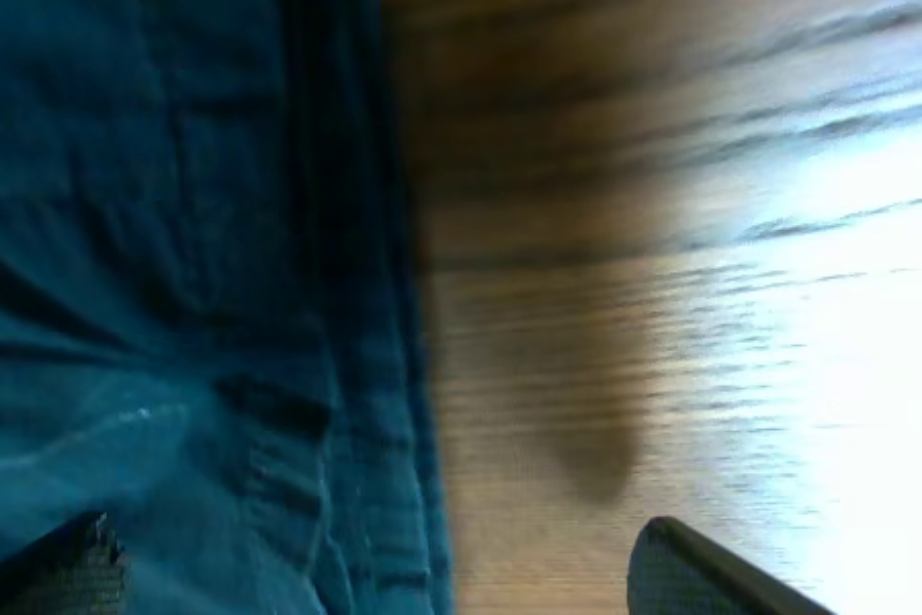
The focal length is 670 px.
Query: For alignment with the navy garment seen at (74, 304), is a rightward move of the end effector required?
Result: No.
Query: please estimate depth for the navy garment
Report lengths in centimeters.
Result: 9.7 cm.
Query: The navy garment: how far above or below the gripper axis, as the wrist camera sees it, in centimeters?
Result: Up by 3.1 cm.
